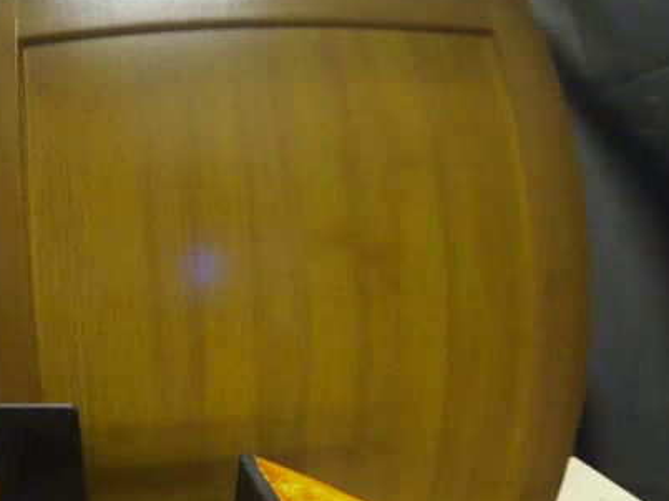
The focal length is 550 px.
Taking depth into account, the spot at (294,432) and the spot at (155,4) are 198 mm apart.
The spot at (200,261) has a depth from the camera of 185 mm.
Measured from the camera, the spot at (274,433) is 194 mm away.
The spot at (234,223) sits 190 mm from the camera.
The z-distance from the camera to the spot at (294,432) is 197 mm.
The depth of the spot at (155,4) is 183 mm.
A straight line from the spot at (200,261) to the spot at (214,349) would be 37 mm long.
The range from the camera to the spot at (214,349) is 187 mm.
